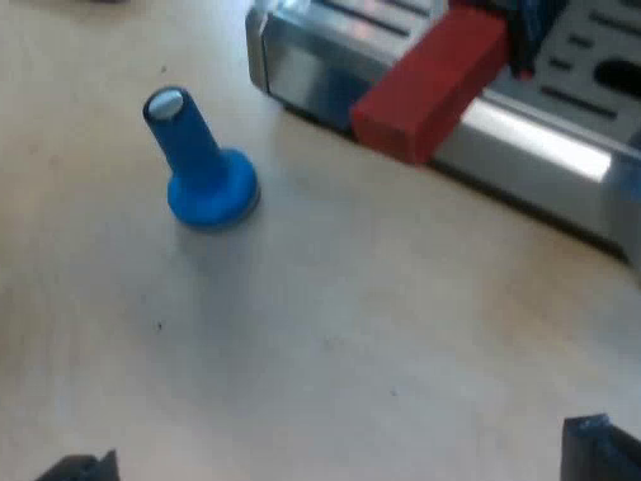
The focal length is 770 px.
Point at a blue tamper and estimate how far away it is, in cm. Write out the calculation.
Location: (197, 161)
Edges: (184, 89), (223, 226)
Apparent span = sqrt((223 - 184)^2 + (226 - 89)^2) = 142 px
Physical span: about 7.3 cm
Depth = focal length * physical span / apparent span = 770 * 7.3 / 142 = 39.6 cm
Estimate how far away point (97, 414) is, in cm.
37.9
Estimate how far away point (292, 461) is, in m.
0.343
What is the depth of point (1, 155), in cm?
49.6
